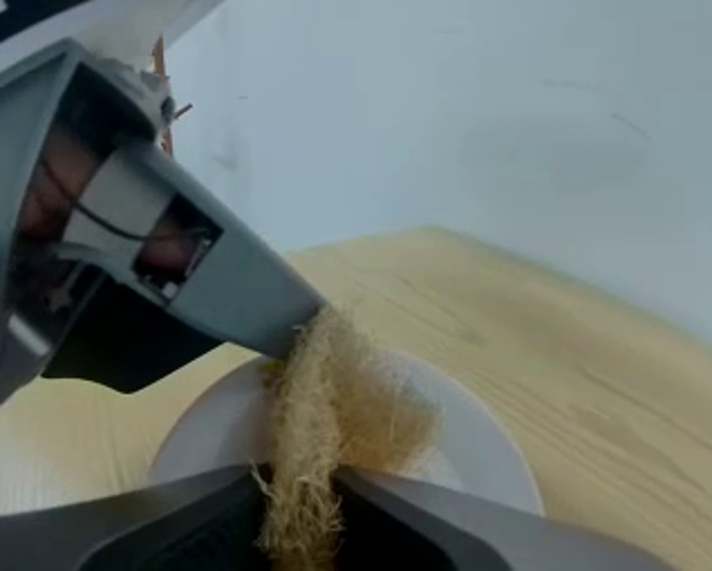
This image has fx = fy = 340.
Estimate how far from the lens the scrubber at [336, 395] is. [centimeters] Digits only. 11.3
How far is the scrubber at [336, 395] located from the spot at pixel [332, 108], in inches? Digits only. 26.5
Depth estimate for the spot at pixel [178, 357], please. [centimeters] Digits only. 11.3
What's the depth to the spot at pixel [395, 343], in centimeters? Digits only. 25.7
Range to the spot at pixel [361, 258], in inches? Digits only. 15.7
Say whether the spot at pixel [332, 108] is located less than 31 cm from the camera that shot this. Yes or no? No.
